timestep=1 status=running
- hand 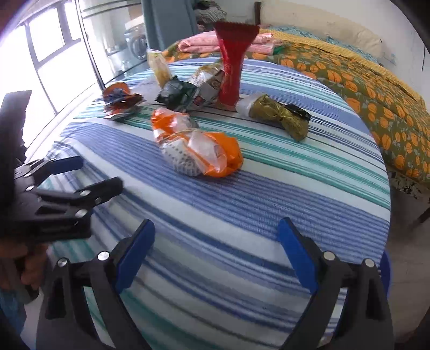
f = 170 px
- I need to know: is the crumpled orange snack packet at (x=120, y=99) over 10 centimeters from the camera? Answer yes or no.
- yes
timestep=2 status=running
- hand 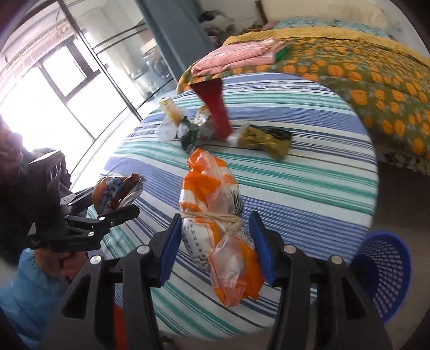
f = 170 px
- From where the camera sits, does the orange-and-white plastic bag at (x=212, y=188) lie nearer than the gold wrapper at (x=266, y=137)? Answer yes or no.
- yes
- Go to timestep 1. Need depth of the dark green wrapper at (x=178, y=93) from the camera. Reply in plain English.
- Close to 19.4 centimeters.
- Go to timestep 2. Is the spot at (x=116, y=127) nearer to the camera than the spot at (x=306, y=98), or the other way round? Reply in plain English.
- The closer one is the spot at (x=306, y=98).
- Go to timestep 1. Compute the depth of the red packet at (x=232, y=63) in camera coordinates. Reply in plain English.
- Depth: 14.1 centimeters.
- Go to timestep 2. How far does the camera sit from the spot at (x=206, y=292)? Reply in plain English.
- It's about 14.6 centimeters away.
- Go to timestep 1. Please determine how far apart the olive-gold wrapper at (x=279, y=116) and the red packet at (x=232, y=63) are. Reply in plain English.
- Around 7.7 centimeters.
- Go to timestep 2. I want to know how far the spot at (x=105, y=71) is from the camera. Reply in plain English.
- 109.8 centimeters, roughly.
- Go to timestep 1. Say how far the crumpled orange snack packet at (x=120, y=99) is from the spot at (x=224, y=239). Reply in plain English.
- ~25.7 centimeters
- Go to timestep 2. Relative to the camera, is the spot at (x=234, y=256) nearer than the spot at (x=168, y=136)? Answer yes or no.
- yes
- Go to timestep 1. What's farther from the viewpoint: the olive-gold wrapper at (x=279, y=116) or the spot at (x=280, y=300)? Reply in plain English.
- The olive-gold wrapper at (x=279, y=116) is further away.
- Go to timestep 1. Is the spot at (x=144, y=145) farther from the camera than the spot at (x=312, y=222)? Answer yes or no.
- yes
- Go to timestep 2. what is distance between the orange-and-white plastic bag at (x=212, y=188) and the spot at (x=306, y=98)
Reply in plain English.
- Just about 29.7 centimeters.
